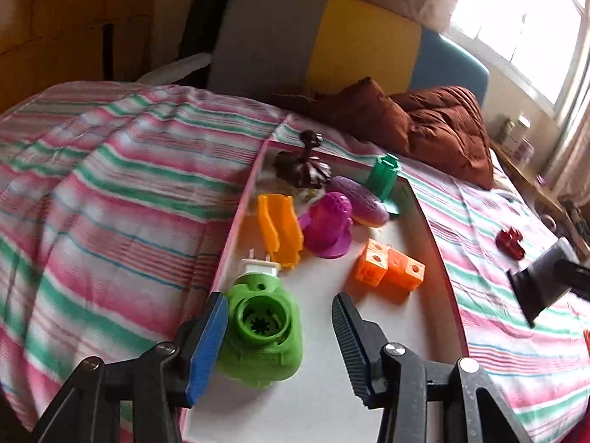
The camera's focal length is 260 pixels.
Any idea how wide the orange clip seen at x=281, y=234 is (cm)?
About 3.3 cm.
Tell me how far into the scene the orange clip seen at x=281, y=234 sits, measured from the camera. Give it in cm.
About 20.8 cm.
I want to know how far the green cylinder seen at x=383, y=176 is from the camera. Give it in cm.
About 26.5 cm.
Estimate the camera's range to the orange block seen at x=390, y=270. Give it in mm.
About 208 mm.
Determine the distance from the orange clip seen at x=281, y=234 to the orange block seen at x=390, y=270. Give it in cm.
About 9.8 cm.
